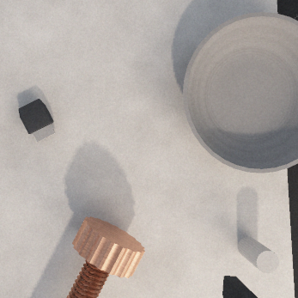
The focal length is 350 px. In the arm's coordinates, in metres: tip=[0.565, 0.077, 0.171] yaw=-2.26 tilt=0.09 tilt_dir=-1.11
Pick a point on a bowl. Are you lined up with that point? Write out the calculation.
Bowl: at (261, 92)
Going straight down, the gripper lands at: (97, 209)
Gap right in the picture: about 0.123 m
Gap up in the picture: about 0.093 m
Picture right, in the arm's axes = (cos(yaw), sin(yaw)) = (cos(-2.26), sin(-2.26)) = (-0.636, -0.772)
Picture up, in the arm's axes = (-sin(yaw), cos(yaw)) = (0.772, -0.636)
Move = gap right * picture right + gap up * picture up = 0.123 * (-0.636, -0.772) + 0.093 * (0.772, -0.636) = (-0.006, -0.154) m
Target = tip + move = (0.565, 0.077) + (-0.006, -0.154) = (0.559, -0.077) m
Length of the move = sqrt((-0.006)^2 + (-0.154)^2) = 0.154 m
Lined up (within 0.02 m)? 0.154 >= 0.02, so no
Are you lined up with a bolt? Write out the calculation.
Bolt: at (104, 254)
Going straight down, the gripper lands at: (97, 209)
Gap right in the picture: about 0.004 m
Gap up in the picture: about -0.017 m
Picture right, in the arm's axes = (cos(yaw), sin(yaw)) = (cos(-2.26), sin(-2.26)) = (-0.636, -0.772)
Picture up, in the arm's axes = (-sin(yaw), cos(yaw)) = (0.772, -0.636)
Move = gap right * picture right + gap up * picture up = 0.004 * (-0.636, -0.772) + (-0.017) * (0.772, -0.636) = (-0.016, 0.008) m
Target = tip + move = (0.565, 0.077) + (-0.016, 0.008) = (0.549, 0.085) m
Length of the move = sqrt((-0.016)^2 + 0.008^2) = 0.018 m
Lined up (within 0.02 m)? 0.018 < 0.02, so yes
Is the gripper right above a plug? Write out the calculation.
Plug: at (37, 119)
Going straight down, the gripper lands at: (97, 209)
Gap right in the picture: about -0.047 m
Gap up in the picture: about 0.068 m
Picture right, in the arm's axes = (cos(yaw), sin(yaw)) = (cos(-2.26), sin(-2.26)) = (-0.636, -0.772)
Picture up, in the arm's axes = (-sin(yaw), cos(yaw)) = (0.772, -0.636)
Move = gap right * picture right + gap up * picture up = -0.047 * (-0.636, -0.772) + 0.068 * (0.772, -0.636) = (0.082, -0.007) m
Target = tip + move = (0.565, 0.077) + (0.082, -0.007) = (0.647, 0.070) m
Length of the move = sqrt(0.082^2 + (-0.007)^2) = 0.082 m
Lined up (within 0.02 m)? 0.082 >= 0.02, so no
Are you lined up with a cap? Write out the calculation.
Cap: at (258, 254)
Going straight down, the gripper lands at: (97, 209)
Gap right in the picture: about 0.113 m
Gap up in the picture: about -0.022 m
Picture right, in the arm's axes = (cos(yaw), sin(yaw)) = (cos(-2.26), sin(-2.26)) = (-0.636, -0.772)
Picture up, in the arm's axes = (-sin(yaw), cos(yaw)) = (0.772, -0.636)
Move = gap right * picture right + gap up * picture up = 0.113 * (-0.636, -0.772) + (-0.022) * (0.772, -0.636) = (-0.089, -0.073) m
Target = tip + move = (0.565, 0.077) + (-0.089, -0.073) = (0.476, 0.004) m
Length of the move = sqrt((-0.089)^2 + (-0.073)^2) = 0.115 m
Lined up (within 0.02 m)? 0.115 >= 0.02, so no
